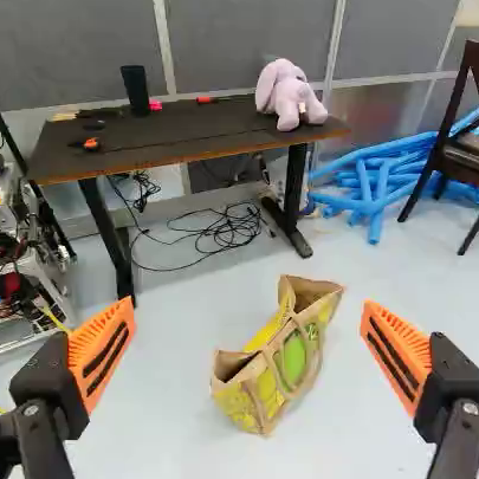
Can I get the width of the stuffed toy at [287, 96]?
Probably around 20.6 centimeters.
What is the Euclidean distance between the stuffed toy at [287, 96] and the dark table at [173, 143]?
About 43.3 centimeters apart.
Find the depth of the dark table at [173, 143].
The dark table at [173, 143] sits about 91.4 centimeters away.
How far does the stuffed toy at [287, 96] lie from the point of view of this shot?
Approximately 98.3 centimeters.
